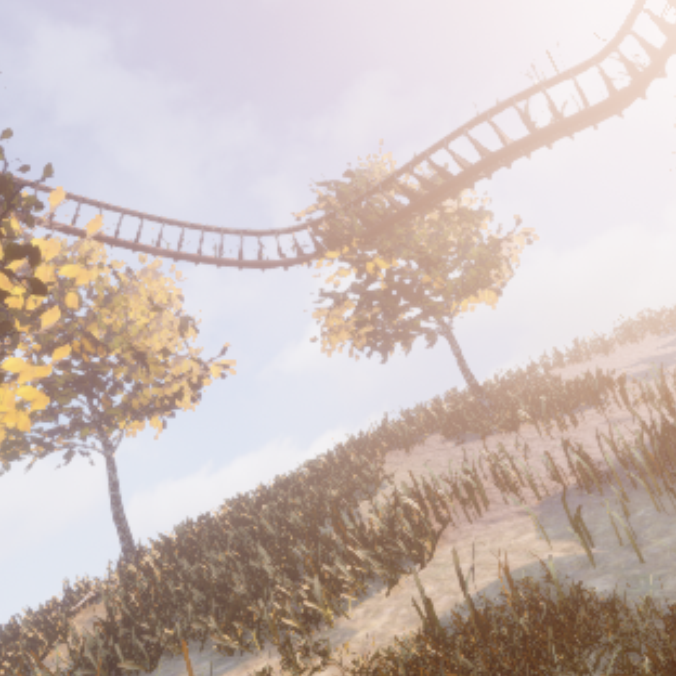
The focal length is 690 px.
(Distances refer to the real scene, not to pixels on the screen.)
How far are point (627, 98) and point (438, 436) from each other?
15755 millimetres

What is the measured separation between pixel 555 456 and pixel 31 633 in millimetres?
17311

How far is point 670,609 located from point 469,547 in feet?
22.9

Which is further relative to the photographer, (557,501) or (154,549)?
(154,549)

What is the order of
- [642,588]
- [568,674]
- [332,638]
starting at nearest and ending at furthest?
[568,674] → [642,588] → [332,638]

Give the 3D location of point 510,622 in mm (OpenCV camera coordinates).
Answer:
(2313, 3764, 10837)

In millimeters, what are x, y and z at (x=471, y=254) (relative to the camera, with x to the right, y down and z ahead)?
(4892, -3352, 26314)

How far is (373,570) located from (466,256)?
46.9 feet

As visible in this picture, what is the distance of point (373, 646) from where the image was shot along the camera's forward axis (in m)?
11.6

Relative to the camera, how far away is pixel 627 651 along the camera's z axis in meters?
8.22

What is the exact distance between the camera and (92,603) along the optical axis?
26.2 metres

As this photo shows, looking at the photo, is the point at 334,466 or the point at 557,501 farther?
the point at 334,466

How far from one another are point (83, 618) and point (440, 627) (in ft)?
59.1

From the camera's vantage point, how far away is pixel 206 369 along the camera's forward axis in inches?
1213

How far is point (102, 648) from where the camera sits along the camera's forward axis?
54.9ft

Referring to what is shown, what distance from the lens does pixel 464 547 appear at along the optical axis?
15565mm

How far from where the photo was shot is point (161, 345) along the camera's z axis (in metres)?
28.4

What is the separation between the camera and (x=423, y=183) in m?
24.8

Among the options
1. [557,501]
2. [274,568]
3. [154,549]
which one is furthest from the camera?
[154,549]

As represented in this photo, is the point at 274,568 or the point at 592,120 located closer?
the point at 274,568

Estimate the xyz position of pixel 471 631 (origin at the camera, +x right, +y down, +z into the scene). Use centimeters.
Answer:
(175, 385, 1070)

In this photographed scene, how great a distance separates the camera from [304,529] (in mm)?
19937

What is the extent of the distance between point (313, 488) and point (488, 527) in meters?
10.9
